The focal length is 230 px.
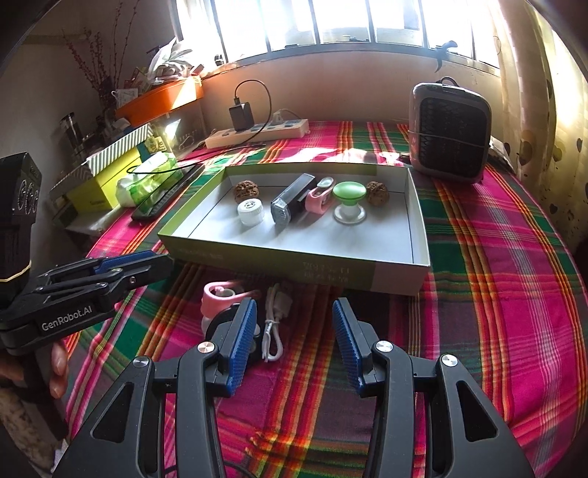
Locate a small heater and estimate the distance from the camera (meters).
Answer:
(450, 132), 0.205 meters

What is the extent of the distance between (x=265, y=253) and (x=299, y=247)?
2.00 inches

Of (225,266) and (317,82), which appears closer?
(225,266)

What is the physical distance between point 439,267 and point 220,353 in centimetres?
18.0

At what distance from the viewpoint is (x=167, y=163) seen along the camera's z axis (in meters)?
0.382

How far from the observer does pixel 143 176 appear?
0.353 metres

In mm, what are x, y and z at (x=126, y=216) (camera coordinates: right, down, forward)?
(-314, -58, 343)

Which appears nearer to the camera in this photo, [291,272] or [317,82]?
[291,272]

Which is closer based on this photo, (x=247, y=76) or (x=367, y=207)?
(x=367, y=207)

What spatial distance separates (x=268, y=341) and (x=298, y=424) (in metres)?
0.059

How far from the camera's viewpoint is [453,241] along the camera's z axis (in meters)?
0.181

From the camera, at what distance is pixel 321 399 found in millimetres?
116

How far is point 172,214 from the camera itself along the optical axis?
0.997ft

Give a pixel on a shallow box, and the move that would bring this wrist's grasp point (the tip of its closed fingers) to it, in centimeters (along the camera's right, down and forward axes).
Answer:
(404, 274), offset (7.4, -1.8, 0.8)

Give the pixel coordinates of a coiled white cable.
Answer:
(276, 324)

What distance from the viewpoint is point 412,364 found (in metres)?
0.066

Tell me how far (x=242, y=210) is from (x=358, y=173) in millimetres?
139

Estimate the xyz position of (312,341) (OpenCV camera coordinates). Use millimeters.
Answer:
(14, 65, 145)

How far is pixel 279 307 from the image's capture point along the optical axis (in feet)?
0.512

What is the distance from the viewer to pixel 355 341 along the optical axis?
0.081 m
